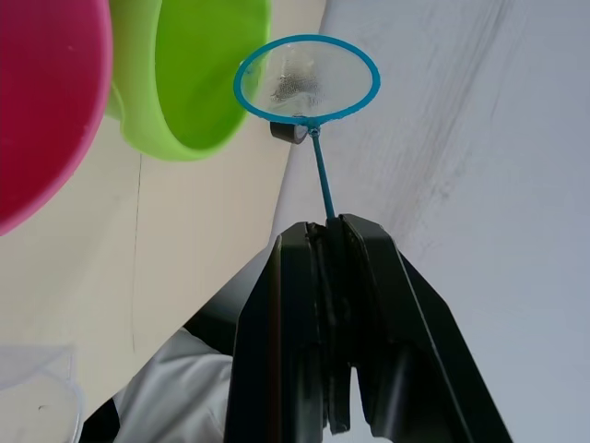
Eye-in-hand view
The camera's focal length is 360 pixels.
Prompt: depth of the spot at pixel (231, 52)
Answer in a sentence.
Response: The range from the camera to the spot at pixel (231, 52) is 227 millimeters.

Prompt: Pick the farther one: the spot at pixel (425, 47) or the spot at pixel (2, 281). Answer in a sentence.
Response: Depth comparison of the spot at pixel (425, 47) and the spot at pixel (2, 281): the farther is the spot at pixel (425, 47).

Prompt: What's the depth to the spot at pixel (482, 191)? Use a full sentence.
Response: The distance between the camera and the spot at pixel (482, 191) comes out to 619 millimeters.

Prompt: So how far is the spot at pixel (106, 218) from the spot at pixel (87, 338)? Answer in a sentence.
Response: The spot at pixel (106, 218) and the spot at pixel (87, 338) sit about 108 millimeters from each other.

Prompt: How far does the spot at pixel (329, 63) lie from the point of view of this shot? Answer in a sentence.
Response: From the look of it, the spot at pixel (329, 63) is 200 millimeters from the camera.

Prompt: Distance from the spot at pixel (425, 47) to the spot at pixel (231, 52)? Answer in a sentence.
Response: As the crow flies, the spot at pixel (231, 52) to the spot at pixel (425, 47) is 473 millimeters.

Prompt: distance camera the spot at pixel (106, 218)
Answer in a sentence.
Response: Along the camera's viewing axis, the spot at pixel (106, 218) is 275 millimeters out.

